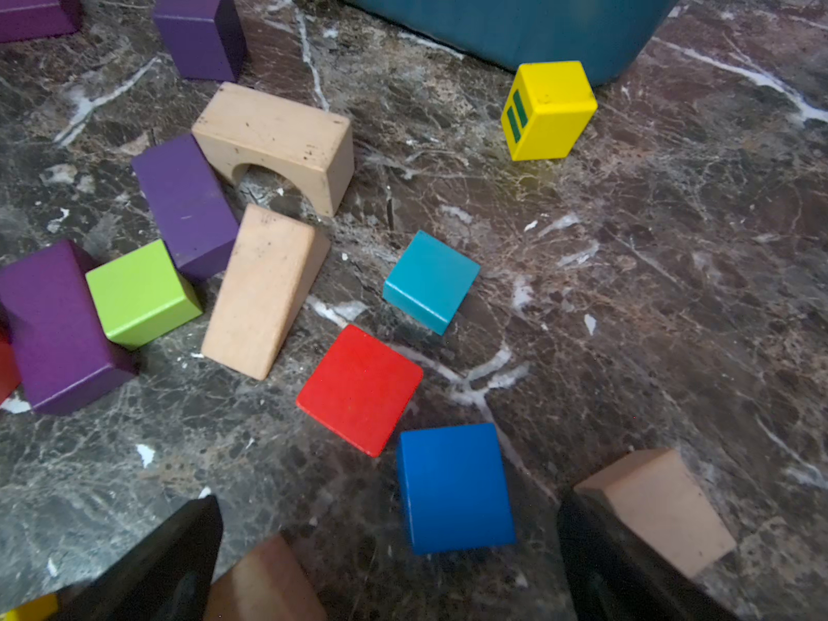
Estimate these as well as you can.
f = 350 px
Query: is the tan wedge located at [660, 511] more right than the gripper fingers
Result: yes
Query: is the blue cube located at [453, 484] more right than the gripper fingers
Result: yes
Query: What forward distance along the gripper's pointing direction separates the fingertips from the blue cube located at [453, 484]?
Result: about 0.7 centimetres
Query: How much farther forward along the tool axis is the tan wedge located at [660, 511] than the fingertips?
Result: about 1.0 centimetres
